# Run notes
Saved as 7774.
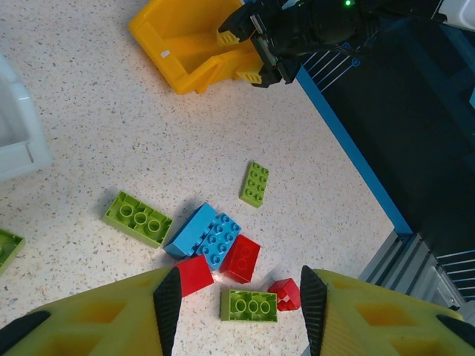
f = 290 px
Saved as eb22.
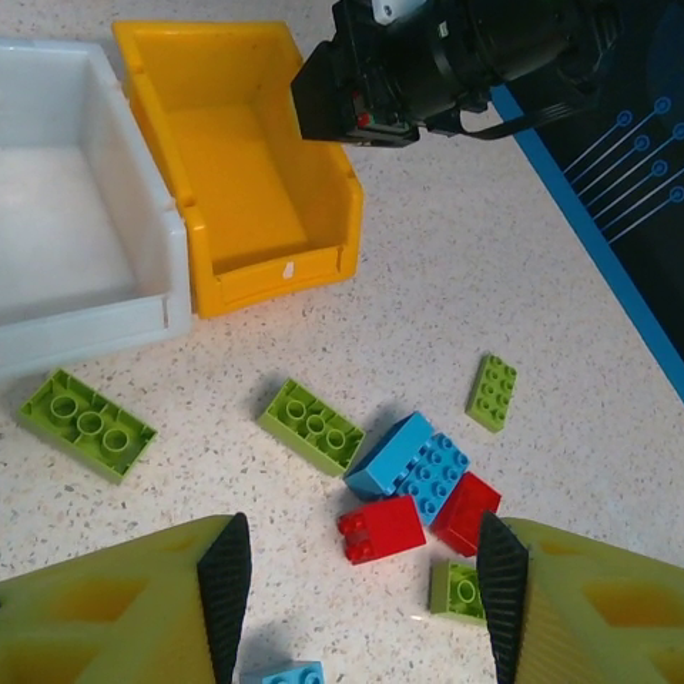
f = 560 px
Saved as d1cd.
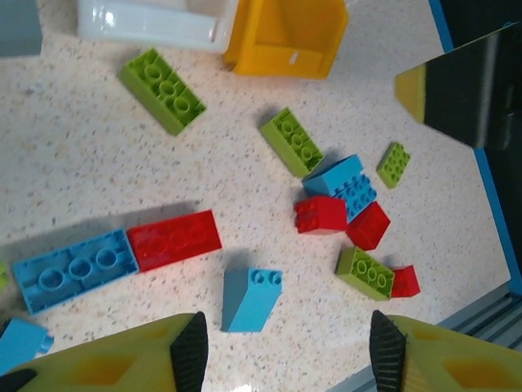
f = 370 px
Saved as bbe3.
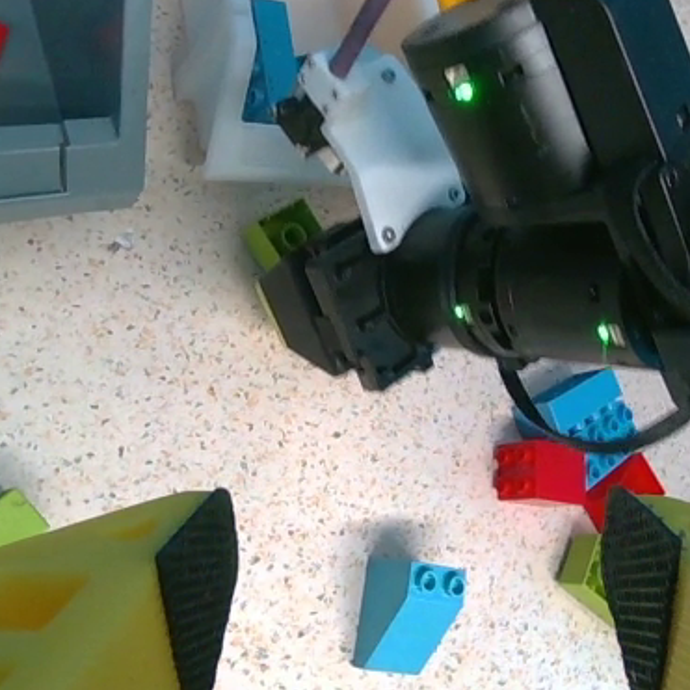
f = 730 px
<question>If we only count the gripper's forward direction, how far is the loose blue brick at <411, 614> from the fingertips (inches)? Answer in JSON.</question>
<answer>{"result_in": 5.8}</answer>
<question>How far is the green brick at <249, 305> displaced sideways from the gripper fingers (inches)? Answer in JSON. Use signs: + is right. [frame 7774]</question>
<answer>{"right_in": 0.3}</answer>
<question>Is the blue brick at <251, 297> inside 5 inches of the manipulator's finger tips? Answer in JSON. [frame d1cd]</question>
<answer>{"result": false}</answer>
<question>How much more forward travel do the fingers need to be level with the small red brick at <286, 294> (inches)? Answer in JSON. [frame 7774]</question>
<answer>{"result_in": 6.8}</answer>
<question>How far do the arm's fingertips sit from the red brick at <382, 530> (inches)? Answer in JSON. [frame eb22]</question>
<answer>{"result_in": 10.0}</answer>
